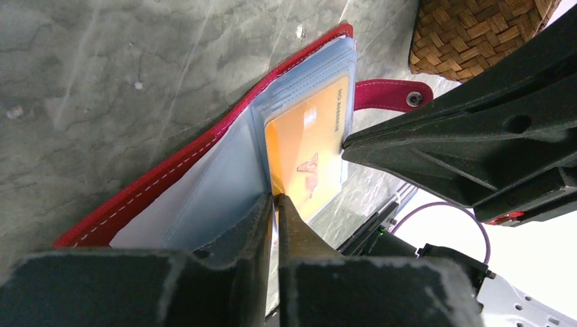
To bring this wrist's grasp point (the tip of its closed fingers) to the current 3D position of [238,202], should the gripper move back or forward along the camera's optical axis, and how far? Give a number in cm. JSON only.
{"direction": "back", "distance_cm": 2.0}

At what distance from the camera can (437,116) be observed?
14.3cm

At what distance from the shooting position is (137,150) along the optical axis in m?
0.093

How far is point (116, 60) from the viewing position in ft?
0.255

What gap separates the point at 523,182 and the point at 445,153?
37 millimetres

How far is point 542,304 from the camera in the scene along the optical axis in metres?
0.321

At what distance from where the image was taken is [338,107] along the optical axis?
0.148 meters

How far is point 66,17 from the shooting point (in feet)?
0.217

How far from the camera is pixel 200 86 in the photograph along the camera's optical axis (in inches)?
4.01

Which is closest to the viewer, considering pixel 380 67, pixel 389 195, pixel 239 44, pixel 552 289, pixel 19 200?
pixel 19 200

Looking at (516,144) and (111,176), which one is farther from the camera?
(516,144)

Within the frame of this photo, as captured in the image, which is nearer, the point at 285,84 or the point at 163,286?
the point at 163,286

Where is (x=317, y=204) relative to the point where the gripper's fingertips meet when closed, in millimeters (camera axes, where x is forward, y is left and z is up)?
(30, -24, -6)

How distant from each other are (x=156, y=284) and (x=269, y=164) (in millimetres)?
99

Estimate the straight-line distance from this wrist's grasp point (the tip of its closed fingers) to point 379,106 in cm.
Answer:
9.6

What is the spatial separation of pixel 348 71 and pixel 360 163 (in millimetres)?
55

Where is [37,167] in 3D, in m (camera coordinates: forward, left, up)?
(0.074, 0.064, -0.001)

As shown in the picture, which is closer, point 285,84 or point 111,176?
point 111,176

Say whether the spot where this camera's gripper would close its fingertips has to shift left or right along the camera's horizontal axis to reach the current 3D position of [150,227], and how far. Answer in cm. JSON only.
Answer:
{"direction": "left", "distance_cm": 4.1}

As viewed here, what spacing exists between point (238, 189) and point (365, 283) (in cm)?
10.0

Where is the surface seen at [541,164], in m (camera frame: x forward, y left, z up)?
(0.129, -0.113, 0.000)

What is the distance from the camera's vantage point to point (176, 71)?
0.092 metres

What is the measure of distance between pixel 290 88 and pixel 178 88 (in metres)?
0.047

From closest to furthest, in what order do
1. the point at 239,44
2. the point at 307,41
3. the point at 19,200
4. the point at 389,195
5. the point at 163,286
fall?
the point at 163,286 < the point at 19,200 < the point at 239,44 < the point at 307,41 < the point at 389,195

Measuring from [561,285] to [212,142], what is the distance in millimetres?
714

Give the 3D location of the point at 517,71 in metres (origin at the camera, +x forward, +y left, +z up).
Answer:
(0.125, -0.099, 0.040)

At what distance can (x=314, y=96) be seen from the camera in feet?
0.427
